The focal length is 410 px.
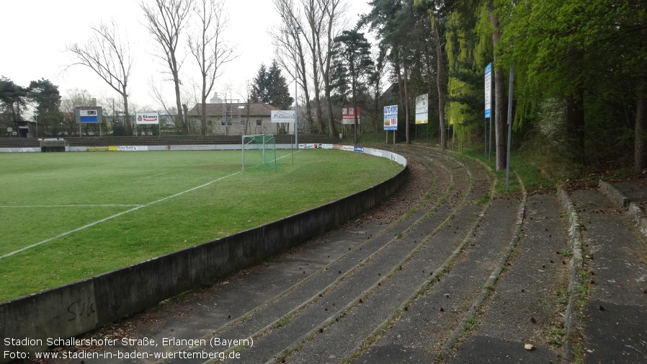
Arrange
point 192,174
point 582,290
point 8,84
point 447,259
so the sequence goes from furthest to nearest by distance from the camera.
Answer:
point 8,84
point 192,174
point 447,259
point 582,290

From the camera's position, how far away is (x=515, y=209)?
1195cm

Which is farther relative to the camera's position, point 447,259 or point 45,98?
point 45,98

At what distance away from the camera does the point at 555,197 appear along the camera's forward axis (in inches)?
492

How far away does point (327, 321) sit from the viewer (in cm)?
551

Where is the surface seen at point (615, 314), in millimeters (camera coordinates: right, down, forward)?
(3396, 1541, 4711)

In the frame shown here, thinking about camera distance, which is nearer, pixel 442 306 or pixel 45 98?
pixel 442 306

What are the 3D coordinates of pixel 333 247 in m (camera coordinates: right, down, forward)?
(0.26, 1.65, 10.20)

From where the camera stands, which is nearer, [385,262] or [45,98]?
[385,262]

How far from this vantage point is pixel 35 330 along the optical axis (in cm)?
495

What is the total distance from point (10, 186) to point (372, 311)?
2196 centimetres

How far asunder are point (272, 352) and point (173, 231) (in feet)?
23.4

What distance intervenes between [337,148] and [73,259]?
43.0 meters

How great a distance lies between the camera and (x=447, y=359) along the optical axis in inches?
163

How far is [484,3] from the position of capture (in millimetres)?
17016

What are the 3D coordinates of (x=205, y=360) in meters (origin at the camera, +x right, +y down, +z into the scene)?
(-1.41, 2.13, 4.84)

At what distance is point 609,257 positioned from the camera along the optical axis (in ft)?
21.6

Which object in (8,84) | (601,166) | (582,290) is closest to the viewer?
(582,290)

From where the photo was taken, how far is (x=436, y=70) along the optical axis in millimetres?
41188

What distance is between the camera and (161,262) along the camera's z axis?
6.70 m

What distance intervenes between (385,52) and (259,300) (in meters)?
47.0

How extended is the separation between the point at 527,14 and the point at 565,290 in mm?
8755

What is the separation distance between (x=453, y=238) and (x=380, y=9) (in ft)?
106
